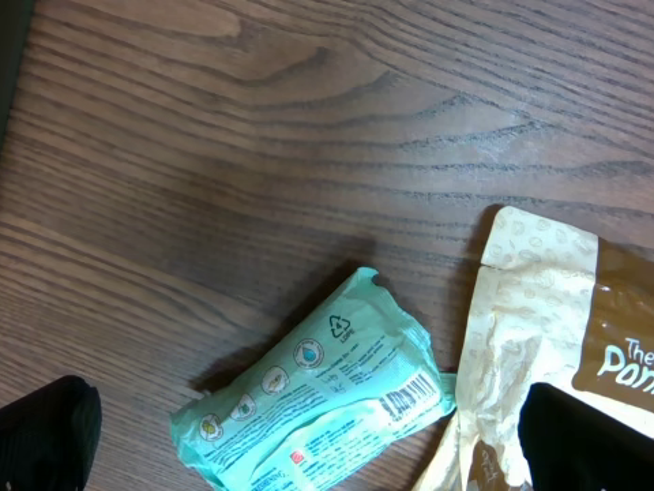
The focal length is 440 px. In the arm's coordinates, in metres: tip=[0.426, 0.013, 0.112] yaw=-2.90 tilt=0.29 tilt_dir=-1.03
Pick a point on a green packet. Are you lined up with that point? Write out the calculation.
Green packet: at (346, 388)
Where the gripper would land: (323, 274)
Gap right in the picture: about 0.012 m
Gap up in the picture: about -0.045 m
Picture right, in the arm's axes = (cos(yaw), sin(yaw)) = (cos(-2.90), sin(-2.90)) = (-0.971, -0.239)
Picture up, in the arm's axes = (-sin(yaw), cos(yaw)) = (0.239, -0.971)
Move = gap right * picture right + gap up * picture up = 0.012 * (-0.971, -0.239) + (-0.045) * (0.239, -0.971) = (-0.022, 0.041) m
Target = tip + move = (0.426, 0.013) + (-0.022, 0.041) = (0.404, 0.054) m
Distance to move = sqrt((-0.022)^2 + 0.041^2) = 0.047 m
Lined up (within 0.02 m)? 0.047 >= 0.02, so no
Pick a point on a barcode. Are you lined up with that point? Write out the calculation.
Barcode: at (401, 401)
Where the gripper would land: (323, 274)
Gap right in the picture: about 0.037 m
Gap up in the picture: about -0.052 m
Picture right, in the arm's axes = (cos(yaw), sin(yaw)) = (cos(-2.90), sin(-2.90)) = (-0.971, -0.239)
Picture up, in the arm's axes = (-sin(yaw), cos(yaw)) = (0.239, -0.971)
Move = gap right * picture right + gap up * picture up = 0.037 * (-0.971, -0.239) + (-0.052) * (0.239, -0.971) = (-0.048, 0.042) m
Target = tip + move = (0.426, 0.013) + (-0.048, 0.042) = (0.378, 0.055) m
Distance to move = sqrt((-0.048)^2 + 0.042^2) = 0.064 m
Lined up (within 0.02 m)? 0.064 >= 0.02, so no
